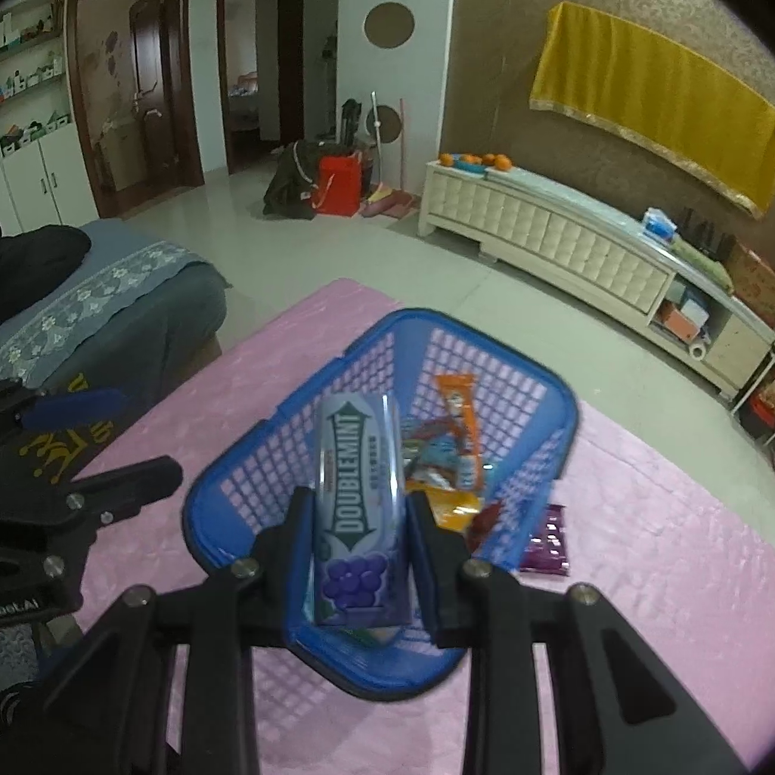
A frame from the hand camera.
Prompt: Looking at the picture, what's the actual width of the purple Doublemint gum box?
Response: Approximately 26 mm.

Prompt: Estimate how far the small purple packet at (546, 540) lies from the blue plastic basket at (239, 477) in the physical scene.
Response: Approximately 272 mm.

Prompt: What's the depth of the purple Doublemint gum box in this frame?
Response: Approximately 111 mm.

